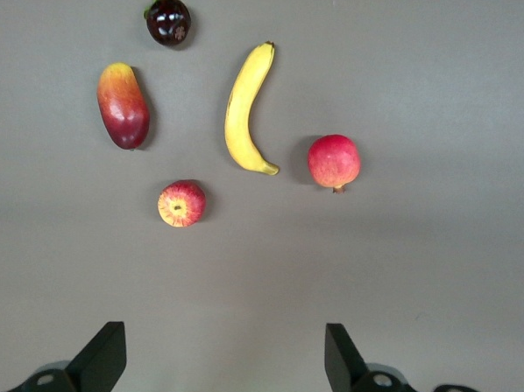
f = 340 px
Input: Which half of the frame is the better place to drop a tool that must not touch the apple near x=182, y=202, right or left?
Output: Right.
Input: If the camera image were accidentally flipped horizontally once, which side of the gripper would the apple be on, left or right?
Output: Right.
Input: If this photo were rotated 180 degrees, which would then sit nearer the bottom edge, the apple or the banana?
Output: The banana.
